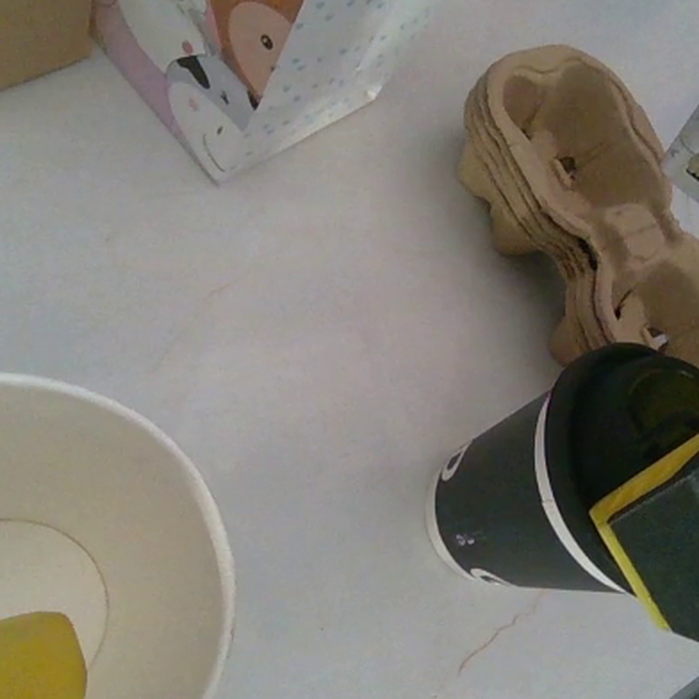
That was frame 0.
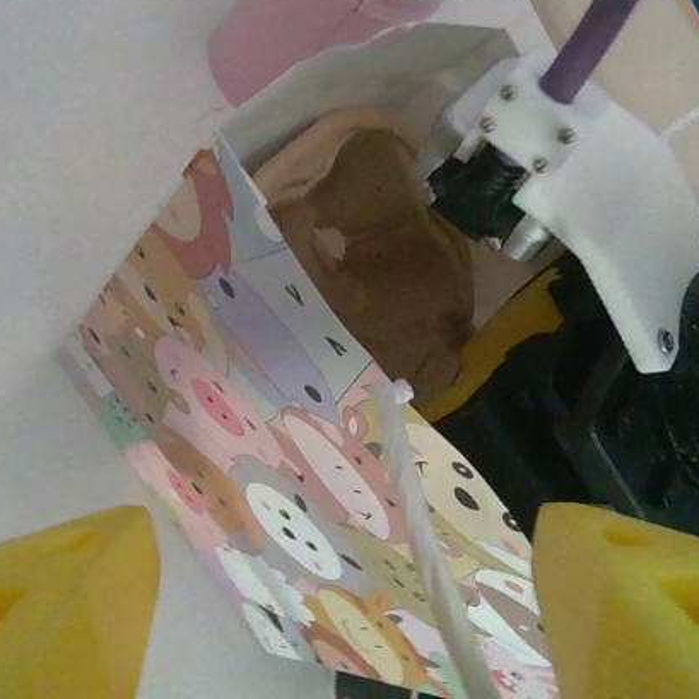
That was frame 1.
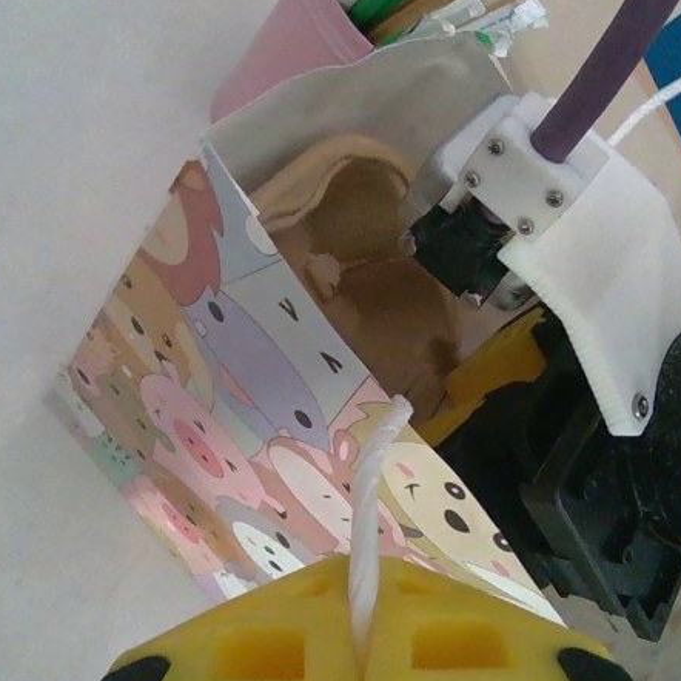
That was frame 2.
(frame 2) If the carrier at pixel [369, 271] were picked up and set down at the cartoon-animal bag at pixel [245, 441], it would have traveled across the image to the left.
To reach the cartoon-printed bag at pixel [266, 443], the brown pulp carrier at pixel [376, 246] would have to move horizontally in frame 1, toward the left.
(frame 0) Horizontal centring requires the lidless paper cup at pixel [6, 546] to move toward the right.
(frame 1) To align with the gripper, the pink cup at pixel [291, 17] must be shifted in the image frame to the right.
